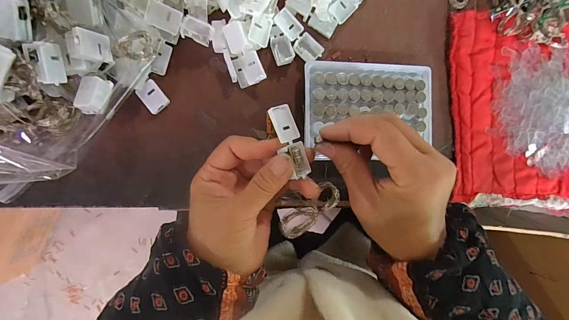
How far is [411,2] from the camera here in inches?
12.47

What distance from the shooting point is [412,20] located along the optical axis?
1.037ft

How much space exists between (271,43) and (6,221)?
30.37 inches

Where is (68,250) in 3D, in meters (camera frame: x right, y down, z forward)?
(-0.673, 0.281, 0.926)

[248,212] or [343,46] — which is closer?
[248,212]

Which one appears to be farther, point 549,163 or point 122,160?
point 549,163

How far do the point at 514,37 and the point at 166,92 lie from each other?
37.2 centimetres

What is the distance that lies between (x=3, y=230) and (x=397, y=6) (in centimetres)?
89.6

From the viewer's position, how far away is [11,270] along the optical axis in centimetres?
78.5

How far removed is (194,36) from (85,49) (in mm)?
89

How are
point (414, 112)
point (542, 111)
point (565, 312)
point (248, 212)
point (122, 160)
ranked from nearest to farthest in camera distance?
point (248, 212)
point (122, 160)
point (414, 112)
point (542, 111)
point (565, 312)

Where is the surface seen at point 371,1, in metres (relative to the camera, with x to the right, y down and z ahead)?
(0.091, -0.167, 0.313)

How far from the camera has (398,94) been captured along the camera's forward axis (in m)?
0.29

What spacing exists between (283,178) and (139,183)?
0.14 meters

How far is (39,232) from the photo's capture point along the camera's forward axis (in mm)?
834

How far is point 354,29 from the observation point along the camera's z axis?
30.9 centimetres

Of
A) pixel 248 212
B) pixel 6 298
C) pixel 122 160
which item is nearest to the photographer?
pixel 248 212

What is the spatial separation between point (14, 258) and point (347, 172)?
3.166 ft

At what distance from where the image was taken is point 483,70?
32.2 centimetres

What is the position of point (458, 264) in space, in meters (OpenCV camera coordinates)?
(0.128, 0.077, 0.218)

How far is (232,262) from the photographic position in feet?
0.71

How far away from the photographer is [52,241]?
900mm
